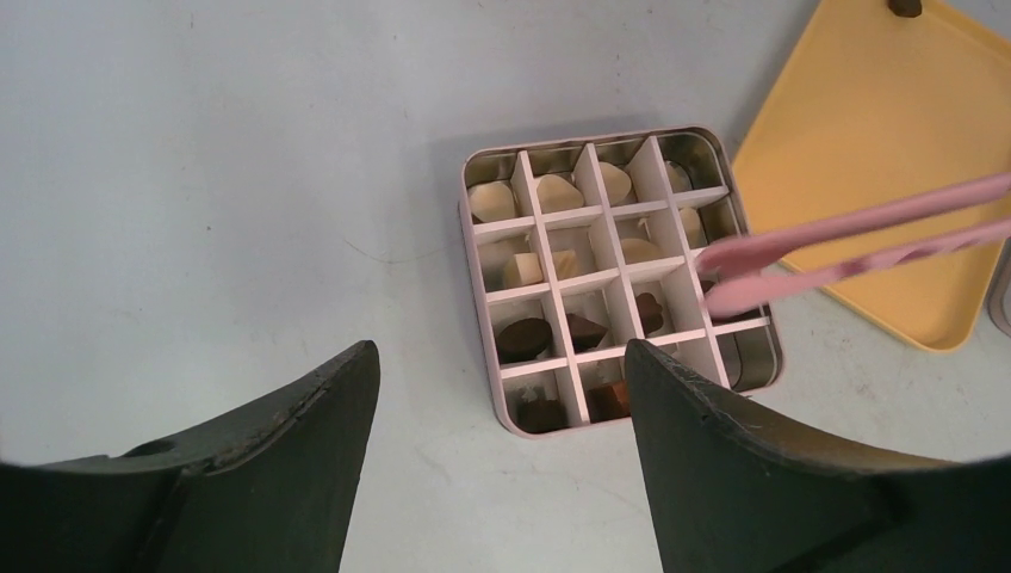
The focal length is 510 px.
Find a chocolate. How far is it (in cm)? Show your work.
Position in the image: (525, 339)
Edge pixels: (496, 346), (550, 334)
Size in the image = √((550 - 496)² + (346 - 334)²) = 55 px
Real size ≈ 3.6 cm
Distance from the camera = focal length × real size / size in the image = 510 × 3.6 / 55 = 33.4 cm
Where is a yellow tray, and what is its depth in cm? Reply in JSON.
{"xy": [882, 125], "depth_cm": 43.3}
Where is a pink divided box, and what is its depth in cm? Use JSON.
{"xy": [655, 223], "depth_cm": 36.0}
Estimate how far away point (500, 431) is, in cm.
34.3
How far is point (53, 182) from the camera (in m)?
0.346
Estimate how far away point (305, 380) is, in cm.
11.0
